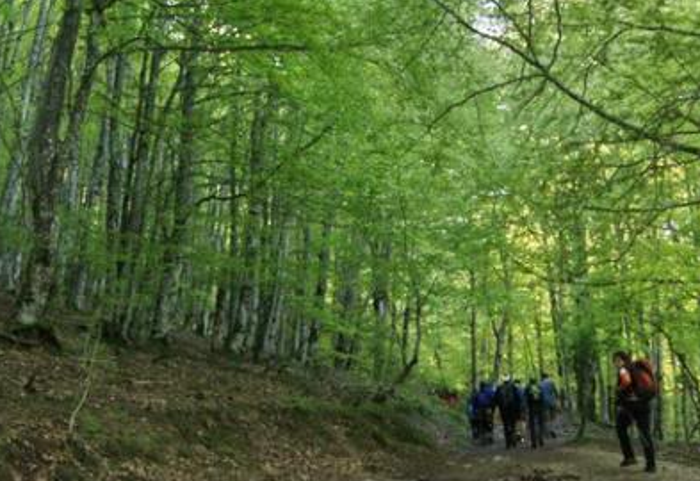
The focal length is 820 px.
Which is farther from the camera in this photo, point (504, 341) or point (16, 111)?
point (504, 341)

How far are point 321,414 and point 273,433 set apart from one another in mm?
2062

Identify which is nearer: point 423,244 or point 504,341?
point 423,244

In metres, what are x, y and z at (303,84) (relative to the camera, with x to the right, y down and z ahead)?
(-0.61, -2.14, 11.34)

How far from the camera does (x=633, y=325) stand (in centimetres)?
1741

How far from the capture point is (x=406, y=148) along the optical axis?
13.1 meters

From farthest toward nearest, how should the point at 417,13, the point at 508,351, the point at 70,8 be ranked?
the point at 508,351 > the point at 70,8 > the point at 417,13

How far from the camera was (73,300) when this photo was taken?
1757cm

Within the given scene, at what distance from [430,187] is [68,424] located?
8.51 meters

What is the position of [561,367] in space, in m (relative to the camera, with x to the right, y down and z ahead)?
(7.74, 4.65, 29.12)

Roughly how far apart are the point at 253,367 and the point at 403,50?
9.15m

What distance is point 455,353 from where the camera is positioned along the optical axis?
38.1 m

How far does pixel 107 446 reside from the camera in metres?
7.74

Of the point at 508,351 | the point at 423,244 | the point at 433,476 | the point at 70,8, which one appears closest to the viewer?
the point at 70,8

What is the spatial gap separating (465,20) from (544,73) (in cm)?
108

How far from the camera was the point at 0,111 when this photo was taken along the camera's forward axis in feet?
55.9

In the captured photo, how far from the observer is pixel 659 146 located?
26.7ft

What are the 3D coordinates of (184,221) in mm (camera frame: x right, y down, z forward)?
(-2540, -297, 13140)

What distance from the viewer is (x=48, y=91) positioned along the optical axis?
10574 mm

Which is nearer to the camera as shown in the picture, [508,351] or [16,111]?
[16,111]

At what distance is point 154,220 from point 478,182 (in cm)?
545

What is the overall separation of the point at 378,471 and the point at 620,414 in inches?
158

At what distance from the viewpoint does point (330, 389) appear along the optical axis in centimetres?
1780
